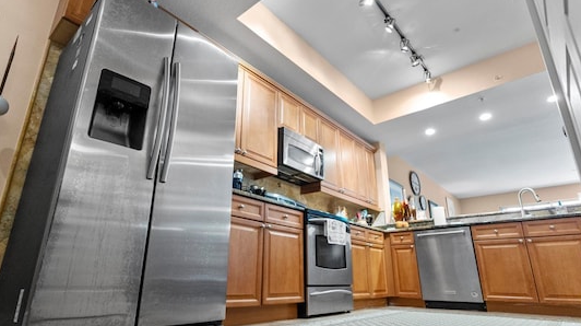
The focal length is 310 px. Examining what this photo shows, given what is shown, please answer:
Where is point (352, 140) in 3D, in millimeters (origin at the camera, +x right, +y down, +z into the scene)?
(884, -317, 4548)

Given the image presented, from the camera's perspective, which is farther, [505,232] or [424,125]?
[424,125]

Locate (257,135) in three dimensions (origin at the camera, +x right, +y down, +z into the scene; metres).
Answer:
(-0.33, -0.27, 3.02)

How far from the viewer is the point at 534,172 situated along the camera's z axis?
7483mm

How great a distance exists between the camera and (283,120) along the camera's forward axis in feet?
11.1

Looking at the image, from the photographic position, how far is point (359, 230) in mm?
3699

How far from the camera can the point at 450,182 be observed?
7.93m

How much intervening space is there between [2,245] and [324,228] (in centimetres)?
236

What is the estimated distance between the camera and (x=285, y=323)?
2.30m

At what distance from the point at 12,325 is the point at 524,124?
19.7 feet

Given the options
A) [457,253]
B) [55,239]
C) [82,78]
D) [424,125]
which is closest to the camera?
[55,239]

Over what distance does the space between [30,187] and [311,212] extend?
212cm

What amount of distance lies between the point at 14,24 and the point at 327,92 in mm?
2811

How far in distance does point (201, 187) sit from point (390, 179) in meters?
4.39

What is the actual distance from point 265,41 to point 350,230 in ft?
7.03

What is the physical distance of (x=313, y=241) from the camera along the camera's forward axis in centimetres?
287

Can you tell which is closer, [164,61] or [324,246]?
[164,61]

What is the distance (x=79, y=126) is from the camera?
4.59 ft

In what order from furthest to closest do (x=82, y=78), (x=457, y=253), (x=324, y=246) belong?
(x=457, y=253), (x=324, y=246), (x=82, y=78)

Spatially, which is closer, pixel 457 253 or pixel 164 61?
pixel 164 61

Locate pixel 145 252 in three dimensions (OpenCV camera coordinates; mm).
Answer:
(-709, 437, 1479)

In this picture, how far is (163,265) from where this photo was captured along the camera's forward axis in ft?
5.00

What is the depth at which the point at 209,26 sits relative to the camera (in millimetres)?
2772
